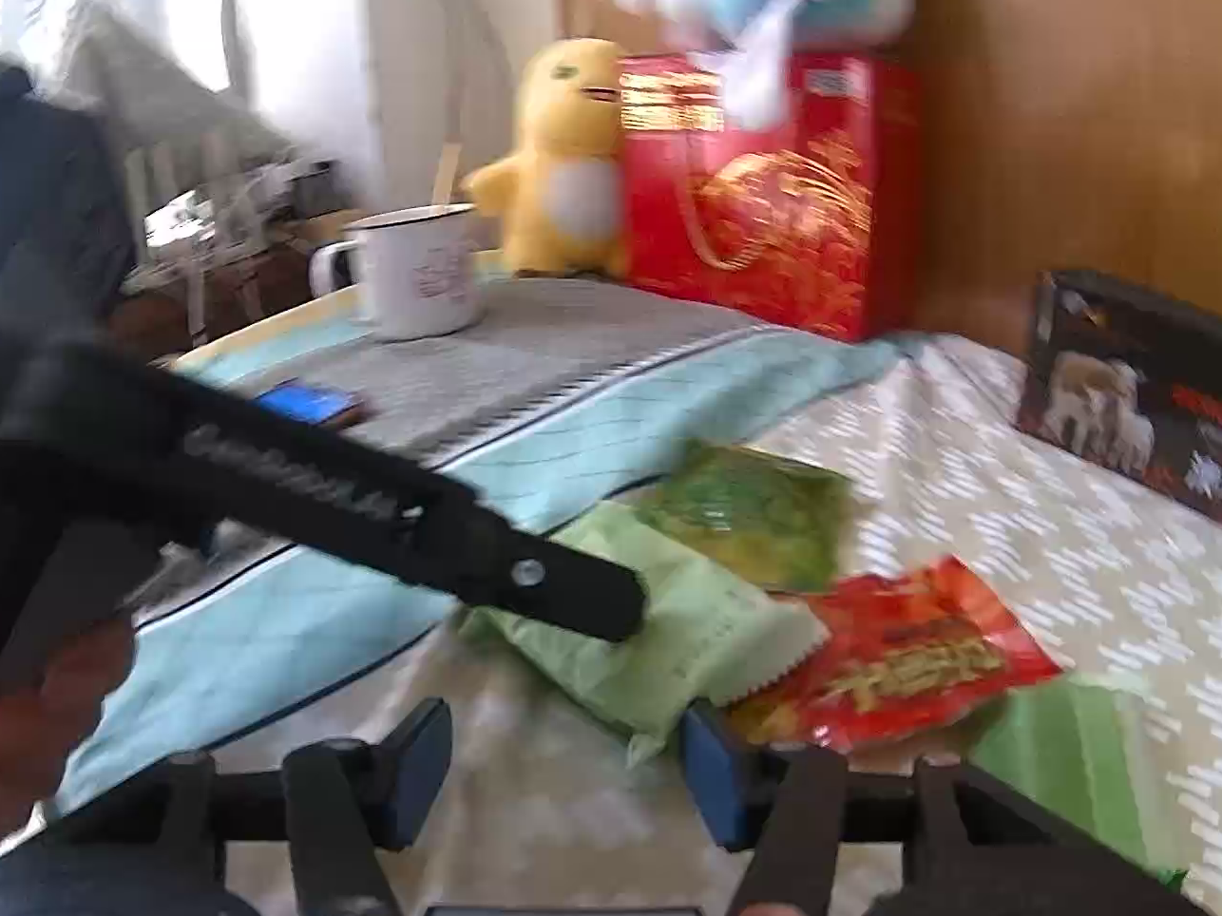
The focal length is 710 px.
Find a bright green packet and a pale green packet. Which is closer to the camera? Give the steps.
Bright green packet: at (767, 516), depth ~ 22.8 cm
Pale green packet: at (714, 640), depth ~ 15.9 cm
Comparison: 15.9 < 22.8
Answer: pale green packet
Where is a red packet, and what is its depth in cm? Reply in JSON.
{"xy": [920, 649], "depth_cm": 16.1}
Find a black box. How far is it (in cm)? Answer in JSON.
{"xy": [1152, 388], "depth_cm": 23.1}
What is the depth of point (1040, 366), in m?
0.280
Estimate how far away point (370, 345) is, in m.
0.450
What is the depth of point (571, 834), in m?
0.147
